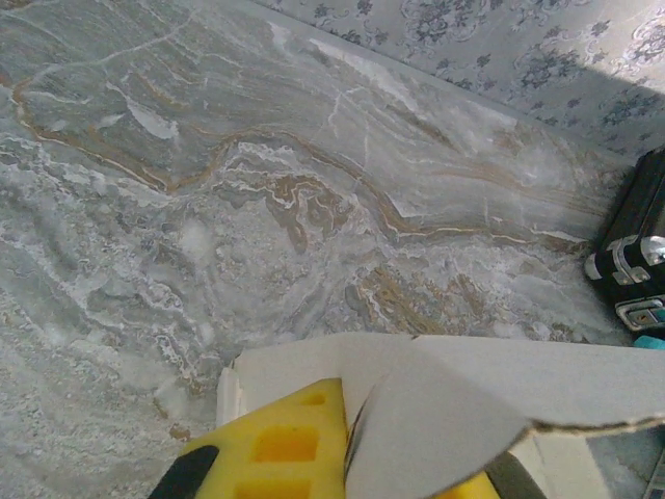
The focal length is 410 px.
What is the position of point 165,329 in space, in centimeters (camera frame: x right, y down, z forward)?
(-8.0, 3.7, 19.0)

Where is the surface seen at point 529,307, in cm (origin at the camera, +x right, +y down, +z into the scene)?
(14.2, 4.2, 30.0)

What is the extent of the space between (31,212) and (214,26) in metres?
0.157

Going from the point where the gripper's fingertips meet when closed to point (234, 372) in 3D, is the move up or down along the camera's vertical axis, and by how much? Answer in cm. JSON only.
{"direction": "down", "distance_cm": 2.3}

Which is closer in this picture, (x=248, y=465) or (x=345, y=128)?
(x=248, y=465)

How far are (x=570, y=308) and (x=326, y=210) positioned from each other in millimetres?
216

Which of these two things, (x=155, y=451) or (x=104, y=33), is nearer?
(x=155, y=451)

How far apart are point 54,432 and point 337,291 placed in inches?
5.65

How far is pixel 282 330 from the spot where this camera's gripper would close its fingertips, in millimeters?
125

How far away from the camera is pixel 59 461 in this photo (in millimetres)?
159

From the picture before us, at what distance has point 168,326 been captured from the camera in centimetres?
19.0

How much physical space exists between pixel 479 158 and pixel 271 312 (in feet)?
0.705

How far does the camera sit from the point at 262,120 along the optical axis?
9.80 inches

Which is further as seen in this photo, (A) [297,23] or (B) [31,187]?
(A) [297,23]

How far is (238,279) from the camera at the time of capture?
0.696ft

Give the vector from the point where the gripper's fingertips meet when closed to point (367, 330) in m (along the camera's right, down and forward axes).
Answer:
(0.016, 0.011, 0.143)

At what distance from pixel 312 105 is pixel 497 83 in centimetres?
19.4

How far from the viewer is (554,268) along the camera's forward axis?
0.325m

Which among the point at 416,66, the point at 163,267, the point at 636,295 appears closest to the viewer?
the point at 163,267

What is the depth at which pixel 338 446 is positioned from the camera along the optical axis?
0.206ft

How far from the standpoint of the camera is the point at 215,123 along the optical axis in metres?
0.234

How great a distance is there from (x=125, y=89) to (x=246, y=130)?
2.63 inches

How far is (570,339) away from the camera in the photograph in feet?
1.014

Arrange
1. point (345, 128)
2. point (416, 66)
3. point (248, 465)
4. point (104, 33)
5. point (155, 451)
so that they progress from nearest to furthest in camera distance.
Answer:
1. point (248, 465)
2. point (155, 451)
3. point (104, 33)
4. point (345, 128)
5. point (416, 66)

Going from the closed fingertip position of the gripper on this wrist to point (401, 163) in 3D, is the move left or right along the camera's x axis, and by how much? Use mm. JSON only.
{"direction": "right", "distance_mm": 44}

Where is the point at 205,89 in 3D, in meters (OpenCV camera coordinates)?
(-0.078, -0.094, 0.238)

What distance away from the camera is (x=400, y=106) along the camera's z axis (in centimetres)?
30.6
